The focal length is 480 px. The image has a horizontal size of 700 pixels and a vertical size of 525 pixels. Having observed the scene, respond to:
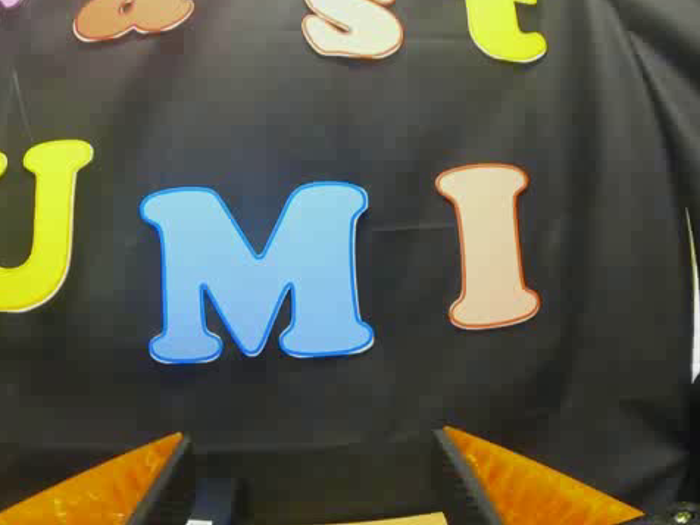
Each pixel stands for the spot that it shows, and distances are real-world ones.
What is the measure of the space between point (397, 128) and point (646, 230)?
52.1 centimetres

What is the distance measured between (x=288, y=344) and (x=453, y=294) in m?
0.276

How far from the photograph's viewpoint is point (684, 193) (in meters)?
0.747

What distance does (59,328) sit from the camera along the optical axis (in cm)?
64.1

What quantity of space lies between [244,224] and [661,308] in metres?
0.779

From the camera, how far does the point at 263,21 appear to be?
72.8cm

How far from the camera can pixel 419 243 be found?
2.438 ft

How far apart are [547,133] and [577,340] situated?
428 mm

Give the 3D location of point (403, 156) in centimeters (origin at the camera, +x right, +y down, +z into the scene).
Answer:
(9.0, -19.4, 74.6)

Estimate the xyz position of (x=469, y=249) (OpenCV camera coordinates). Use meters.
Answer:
(0.197, -0.023, 0.755)

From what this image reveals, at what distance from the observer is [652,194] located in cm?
77.0

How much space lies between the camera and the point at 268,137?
2.339ft

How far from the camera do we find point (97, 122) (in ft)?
2.185

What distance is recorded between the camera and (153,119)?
683mm

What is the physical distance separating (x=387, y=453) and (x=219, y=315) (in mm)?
371

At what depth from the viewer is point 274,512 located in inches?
26.52

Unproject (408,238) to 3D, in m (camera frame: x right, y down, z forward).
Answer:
(0.093, -0.042, 0.741)

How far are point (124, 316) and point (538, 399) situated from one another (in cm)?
71.0
